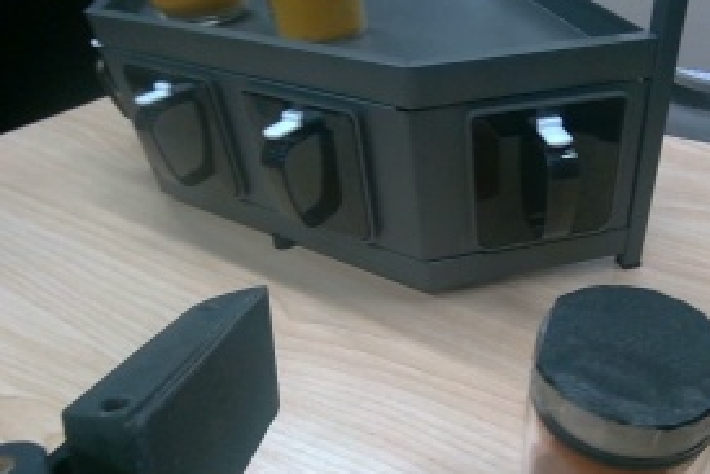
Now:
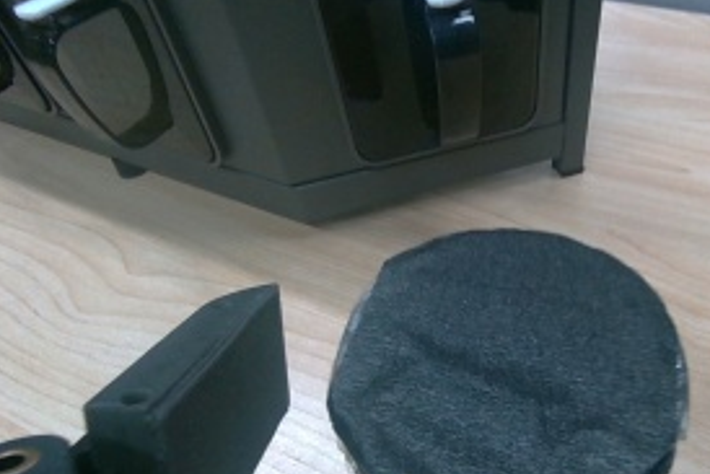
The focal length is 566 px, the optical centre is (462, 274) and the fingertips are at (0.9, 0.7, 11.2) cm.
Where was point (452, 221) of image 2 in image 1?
[538, 297]
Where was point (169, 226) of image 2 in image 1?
[317, 288]
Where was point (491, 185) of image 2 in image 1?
[567, 272]
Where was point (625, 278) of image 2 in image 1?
[696, 315]
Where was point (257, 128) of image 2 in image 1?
[409, 212]
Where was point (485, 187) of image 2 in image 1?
[563, 274]
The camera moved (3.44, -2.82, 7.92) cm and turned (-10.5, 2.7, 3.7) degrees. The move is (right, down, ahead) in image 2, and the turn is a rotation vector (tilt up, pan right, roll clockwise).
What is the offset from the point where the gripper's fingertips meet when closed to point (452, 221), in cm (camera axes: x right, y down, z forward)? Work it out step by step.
Match in image 1: (538, 297)
Lens distortion: small
Corrected for the turn = (538, 297) rotated by (10.5, -2.7, -3.7) degrees = (510, 189)
Shift in x = 510 − 452 = 58 px
Pixels from centre = 510 − 462 = 48 px
Depth = (focal length × move right − pixels from centre × move ahead) / shift = (566 × 3.44 − 48 × 7.92) / 58 = (1947.04 − 380.16) / 58 = 1566.88 / 58 = 27.0 cm
Right of the camera = (x − centre x) × depth / focal length = (452 − 462) × 27.0 / 566 = -0.5 cm
Down from the camera = (y − centre y) × depth / focal length = (221 − 274) × 27.0 / 566 = -2.5 cm
Offset = (right, down, depth) − fingertips = (-0.5, -2.5, 27.0) − (0.9, 0.7, 11.2) = (-1.4, -3.2, 15.8) cm
Between the fingers? no
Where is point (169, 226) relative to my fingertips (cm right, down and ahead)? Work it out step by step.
Match in image 1: (317, 288)
Lens distortion: small
Corrected for the turn = (317, 288) rotated by (10.5, -2.7, -3.7) degrees = (284, 194)
Shift in x = 284 − 169 = 115 px
Pixels from centre = 284 − 462 = -178 px
Depth = (focal length × move right − pixels from centre × move ahead) / shift = (566 × 3.44 − (-178) × 7.92) / 115 = (1947.04 − (-1409.76)) / 115 = 3356.8 / 115 = 29.2 cm
Right of the camera = (x − centre x) × depth / focal length = (169 − 462) × 29.2 / 566 = -15.1 cm
Down from the camera = (y − centre y) × depth / focal length = (226 − 274) × 29.2 / 566 = -2.5 cm
Offset = (right, down, depth) − fingertips = (-15.1, -2.5, 29.2) − (0.9, 0.7, 11.2) = (-16.0, -3.2, 18.0) cm
Between the fingers? no
